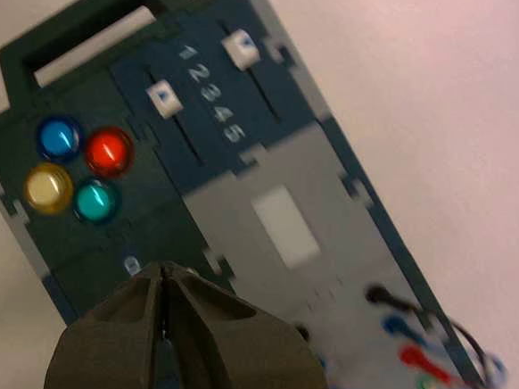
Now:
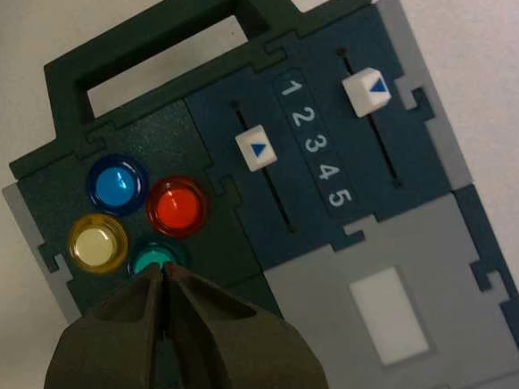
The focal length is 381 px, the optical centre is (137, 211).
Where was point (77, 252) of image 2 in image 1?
[31, 197]
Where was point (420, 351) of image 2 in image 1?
[313, 253]
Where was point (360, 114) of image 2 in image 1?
[241, 68]
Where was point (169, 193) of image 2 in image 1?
[101, 140]
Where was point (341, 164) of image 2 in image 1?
[232, 107]
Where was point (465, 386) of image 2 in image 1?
[351, 277]
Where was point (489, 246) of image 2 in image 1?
[351, 161]
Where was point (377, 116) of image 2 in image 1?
[255, 69]
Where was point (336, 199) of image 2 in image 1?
[231, 134]
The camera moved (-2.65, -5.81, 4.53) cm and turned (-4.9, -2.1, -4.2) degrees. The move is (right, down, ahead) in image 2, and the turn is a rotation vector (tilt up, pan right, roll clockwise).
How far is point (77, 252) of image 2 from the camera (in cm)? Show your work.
Match in image 1: (31, 197)
Lens distortion: small
Corrected for the turn = (31, 197) rotated by (4.9, 2.1, 4.2) degrees = (48, 157)
Disparity in y = 157 − 252 = -95 px
Pixels from centre = 157 − 211 = -54 px
Depth = (focal length × move down − pixels from centre × move ahead) ÷ disparity = (381 × (-5.81) − (-54) × 4.53) ÷ (-95) = (-2213.61 − (-244.62)) ÷ (-95) = -1968.99 ÷ (-95) = 20.7 cm
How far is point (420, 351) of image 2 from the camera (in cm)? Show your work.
Match in image 1: (313, 253)
Lens distortion: small
Corrected for the turn = (313, 253) rotated by (4.9, 2.1, 4.2) degrees = (326, 234)
Disparity in y = 234 − 351 = -117 px
Pixels from centre = 234 − 211 = 23 px
Depth = (focal length × move down − pixels from centre × move ahead) ÷ disparity = (381 × (-5.81) − 23 × 4.53) ÷ (-117) = (-2213.61 − 104.19) ÷ (-117) = -2317.8 ÷ (-117) = 19.8 cm
